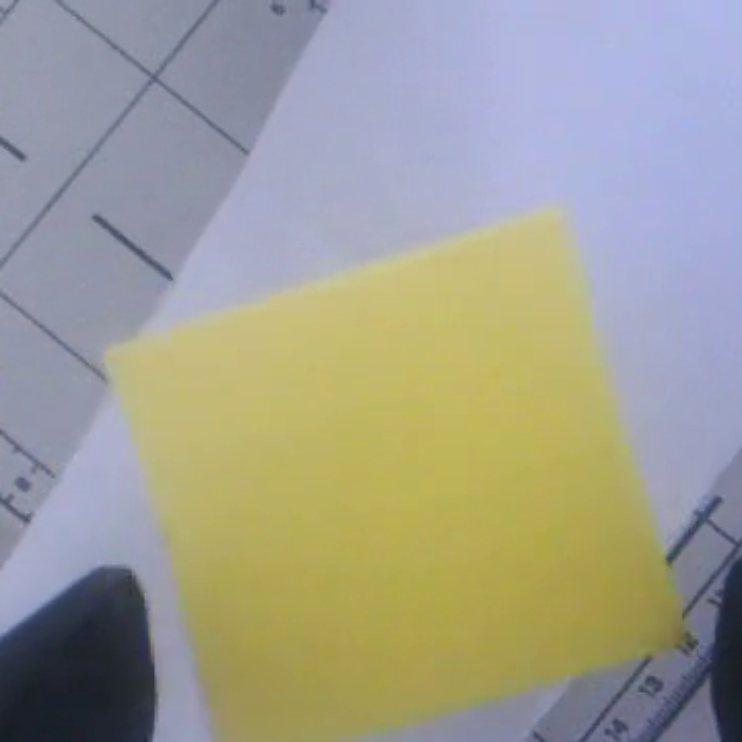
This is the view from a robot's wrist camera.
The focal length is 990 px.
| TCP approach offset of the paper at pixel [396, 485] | 1.2 centimetres |
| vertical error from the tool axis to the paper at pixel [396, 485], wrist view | up 2.1 centimetres |
